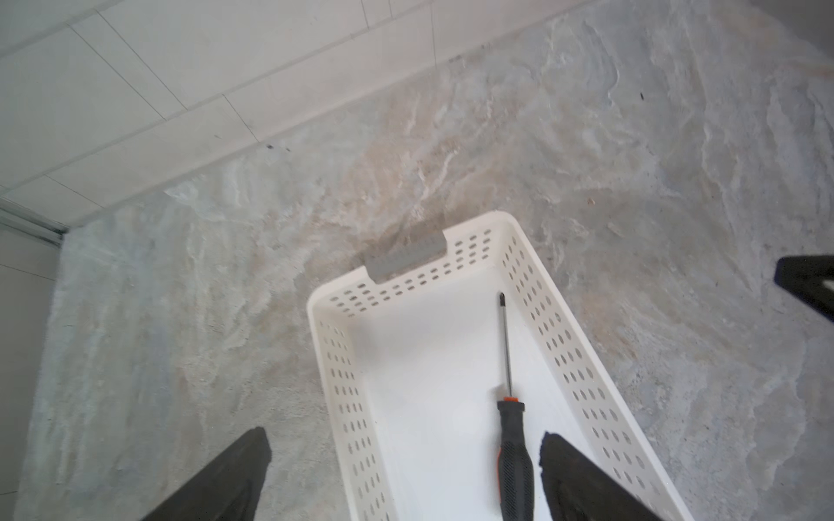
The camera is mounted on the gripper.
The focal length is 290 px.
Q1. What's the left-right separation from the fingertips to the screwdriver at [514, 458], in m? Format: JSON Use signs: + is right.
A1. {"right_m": 0.092}

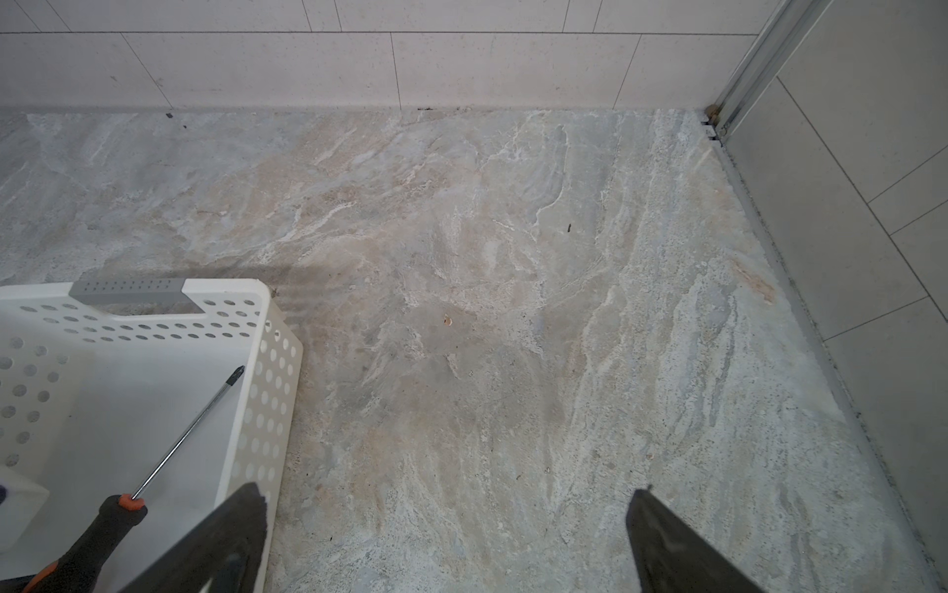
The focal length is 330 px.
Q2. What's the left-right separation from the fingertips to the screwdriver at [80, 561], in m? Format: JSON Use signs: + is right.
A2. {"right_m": -0.248}

